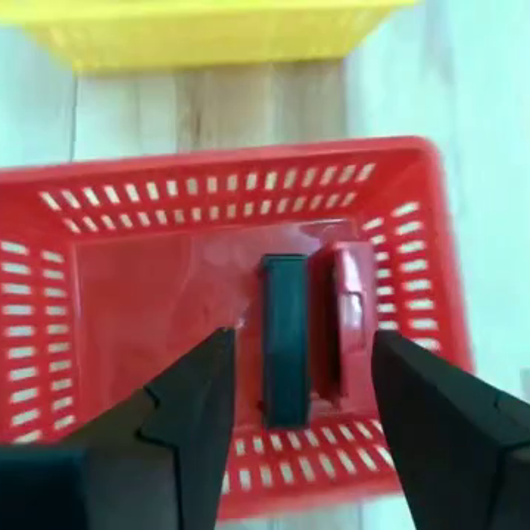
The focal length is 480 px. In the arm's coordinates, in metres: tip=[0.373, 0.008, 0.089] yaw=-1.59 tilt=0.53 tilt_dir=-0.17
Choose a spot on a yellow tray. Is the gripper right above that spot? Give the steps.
Yellow tray: at (111, 36)
Going straight down, the gripper lands at: (274, 349)
Error right in the picture ≈ -0.060 m
Error up in the picture ≈ 0.112 m
Picture right, in the arm's axes = (cos(yaw), sin(yaw)) = (cos(-1.59), sin(-1.59)) = (-0.019, -1.000)
Picture up, in the arm's axes = (-sin(yaw), cos(yaw)) = (1.000, -0.019)
Move = error right × picture right + error up × picture up = -0.060 × (-0.019, -1.000) + 0.112 × (1.000, -0.019) = (0.113, 0.058) m
New position = tip + move = (0.373, 0.008) + (0.113, 0.058) = (0.486, 0.066) m
Length of the move = √(0.113² + 0.058²) = 0.127 m
Lined up (within 0.02 m)? 0.127 ≥ 0.02, so no
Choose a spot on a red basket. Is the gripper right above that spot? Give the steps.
Red basket: at (118, 245)
Going straight down, the gripper lands at: (274, 349)
Error right in the picture ≈ -0.063 m
Error up in the picture ≈ 0.043 m
Picture right, in the arm's axes = (cos(yaw), sin(yaw)) = (cos(-1.59), sin(-1.59)) = (-0.019, -1.000)
Picture up, in the arm's axes = (-sin(yaw), cos(yaw)) = (1.000, -0.019)
Move = error right × picture right + error up × picture up = -0.063 × (-0.019, -1.000) + 0.043 × (1.000, -0.019) = (0.044, 0.062) m
New position = tip + move = (0.373, 0.008) + (0.044, 0.062) = (0.417, 0.070) m
Length of the move = √(0.044² + 0.062²) = 0.076 m
Lined up (within 0.02 m)? 0.076 ≥ 0.02, so no
